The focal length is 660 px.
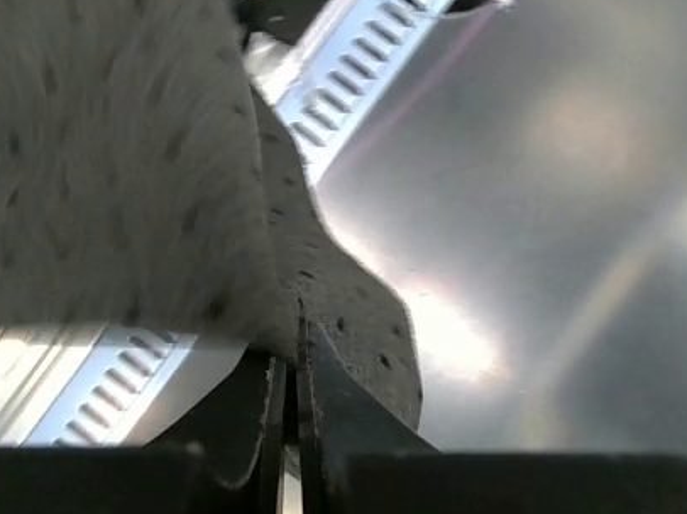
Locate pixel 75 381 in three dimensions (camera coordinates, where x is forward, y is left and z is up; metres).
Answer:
(0.323, 0.135, -0.063)

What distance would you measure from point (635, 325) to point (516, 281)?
64 mm

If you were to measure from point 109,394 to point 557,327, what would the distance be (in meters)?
0.228

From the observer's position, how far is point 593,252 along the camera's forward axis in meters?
0.341

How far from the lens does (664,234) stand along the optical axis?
0.344 m

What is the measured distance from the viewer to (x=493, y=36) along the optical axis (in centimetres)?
34.3

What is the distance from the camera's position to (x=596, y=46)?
34.7 centimetres

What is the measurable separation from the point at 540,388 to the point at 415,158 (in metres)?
0.132

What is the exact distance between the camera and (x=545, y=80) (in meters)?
0.345

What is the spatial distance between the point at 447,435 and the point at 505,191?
126 mm

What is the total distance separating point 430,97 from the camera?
1.117 feet

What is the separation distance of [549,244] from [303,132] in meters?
0.137

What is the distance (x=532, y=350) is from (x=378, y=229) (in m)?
0.099

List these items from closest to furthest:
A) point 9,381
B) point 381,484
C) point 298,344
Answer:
point 381,484 → point 298,344 → point 9,381

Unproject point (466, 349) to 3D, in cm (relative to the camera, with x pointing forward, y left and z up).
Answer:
(33.6, -6.1, -4.6)

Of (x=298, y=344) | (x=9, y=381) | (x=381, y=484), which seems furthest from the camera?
(x=9, y=381)

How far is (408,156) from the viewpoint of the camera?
0.339 metres

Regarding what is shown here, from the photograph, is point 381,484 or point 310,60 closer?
point 381,484

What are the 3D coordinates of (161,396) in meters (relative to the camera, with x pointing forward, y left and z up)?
(0.326, 0.091, -0.070)

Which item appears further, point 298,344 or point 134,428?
point 134,428

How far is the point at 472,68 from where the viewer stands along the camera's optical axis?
342 mm

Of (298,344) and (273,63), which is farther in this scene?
(273,63)

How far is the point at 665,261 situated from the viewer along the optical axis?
34.3cm
